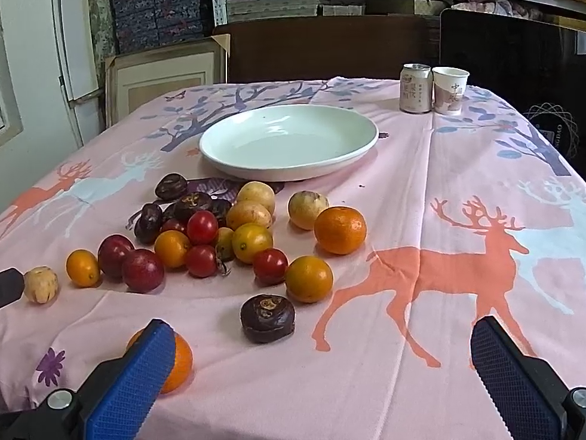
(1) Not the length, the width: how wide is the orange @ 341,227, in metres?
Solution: about 0.047 metres
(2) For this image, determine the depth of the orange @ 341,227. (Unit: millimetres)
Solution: about 323 millimetres
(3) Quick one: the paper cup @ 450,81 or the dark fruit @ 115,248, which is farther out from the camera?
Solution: the paper cup
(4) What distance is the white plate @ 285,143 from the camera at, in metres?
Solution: about 0.555 metres
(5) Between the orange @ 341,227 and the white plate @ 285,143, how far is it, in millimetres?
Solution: about 272 millimetres
